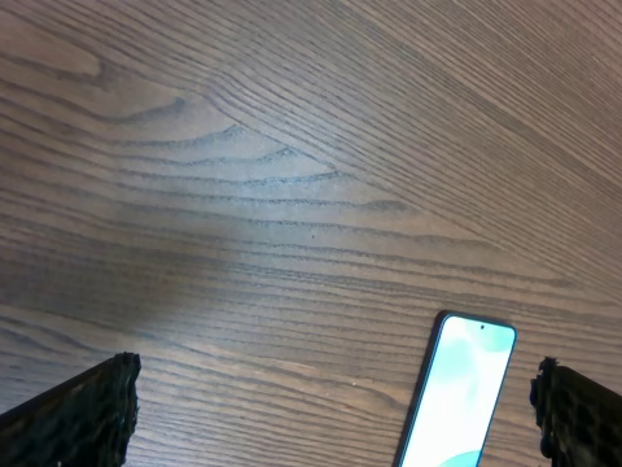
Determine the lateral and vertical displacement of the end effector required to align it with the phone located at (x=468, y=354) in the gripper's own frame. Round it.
Right: 9 cm; down: 14 cm.
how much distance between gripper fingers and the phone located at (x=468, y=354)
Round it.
~24 cm.
